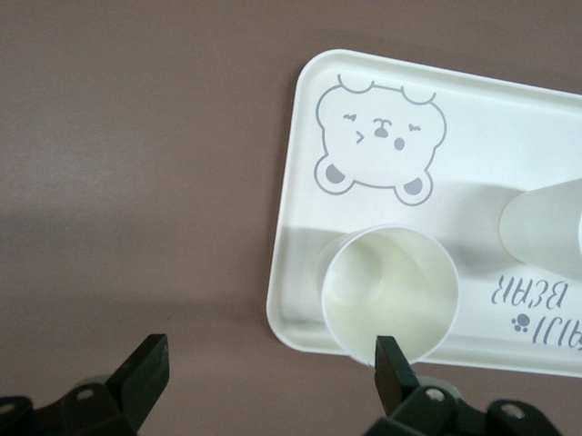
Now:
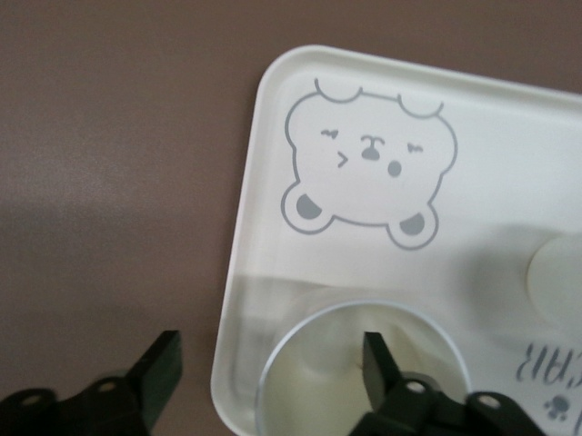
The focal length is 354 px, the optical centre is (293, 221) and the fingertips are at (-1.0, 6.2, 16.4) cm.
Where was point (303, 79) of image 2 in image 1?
[329, 75]
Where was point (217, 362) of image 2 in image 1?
[271, 292]
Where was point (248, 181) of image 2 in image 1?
[291, 154]
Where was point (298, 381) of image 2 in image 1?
[331, 305]
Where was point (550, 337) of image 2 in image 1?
[516, 270]
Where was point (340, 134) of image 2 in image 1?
[358, 118]
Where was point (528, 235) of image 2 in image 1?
[500, 194]
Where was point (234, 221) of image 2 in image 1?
[278, 186]
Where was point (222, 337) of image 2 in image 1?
[273, 274]
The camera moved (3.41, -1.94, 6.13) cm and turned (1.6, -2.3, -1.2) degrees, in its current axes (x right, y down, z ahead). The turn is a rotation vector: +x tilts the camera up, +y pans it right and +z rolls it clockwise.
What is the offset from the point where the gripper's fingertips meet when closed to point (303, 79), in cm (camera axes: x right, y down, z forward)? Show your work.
Match in image 1: (329, 75)
Lens distortion: small
With the camera's turn undone = (329, 75) rotated by (-1.6, 2.3, 1.2) degrees = (346, 87)
Disparity in x = 346 - 303 = 43 px
Pixels from centre = 346 - 293 = 53 px
Depth = (focal length × move right - pixels from centre × move ahead) / disparity = (354 × 3.41 - 53 × 6.13) / 43 = (1207.14 - 324.89) / 43 = 882.25 / 43 = 20.5 cm
Right of the camera = (x - centre x) × depth / focal length = (303 - 293) × 20.5 / 354 = 0.6 cm
Down from the camera = (y - centre y) × depth / focal length = (79 - 221) × 20.5 / 354 = -8.2 cm
Offset = (right, down, depth) - fingertips = (0.6, -8.2, 20.5) - (-1.0, 6.2, 16.4) = (1.6, -14.4, 4.1) cm
Between the fingers? no
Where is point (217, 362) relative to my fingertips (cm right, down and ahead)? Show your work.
Match in image 1: (271, 292)
Lens distortion: small
With the camera's turn undone = (271, 292) rotated by (-1.6, 2.3, 1.2) degrees = (284, 302)
Disparity in x = 284 - 217 = 67 px
Pixels from centre = 284 - 293 = -9 px
Depth = (focal length × move right - pixels from centre × move ahead) / disparity = (354 × 3.41 - (-9) × 6.13) / 67 = (1207.14 - (-55.17)) / 67 = 1262.31 / 67 = 18.8 cm
Right of the camera = (x - centre x) × depth / focal length = (217 - 293) × 18.8 / 354 = -4.0 cm
Down from the camera = (y - centre y) × depth / focal length = (362 - 221) × 18.8 / 354 = 7.5 cm
Offset = (right, down, depth) - fingertips = (-4.0, 7.5, 18.8) - (-1.0, 6.2, 16.4) = (-3.0, 1.3, 2.4) cm
Between the fingers? no
